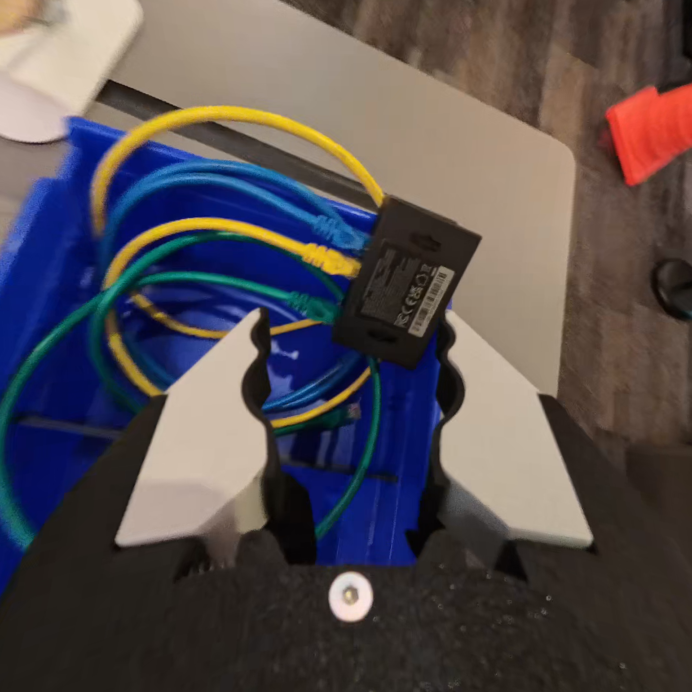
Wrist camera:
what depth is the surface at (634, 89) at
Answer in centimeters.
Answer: 154.8
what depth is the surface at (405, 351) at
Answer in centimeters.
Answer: 20.6
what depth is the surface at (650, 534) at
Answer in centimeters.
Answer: 5.9
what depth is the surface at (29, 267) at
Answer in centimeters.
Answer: 17.1
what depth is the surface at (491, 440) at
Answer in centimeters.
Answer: 7.7
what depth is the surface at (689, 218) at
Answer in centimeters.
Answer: 146.8
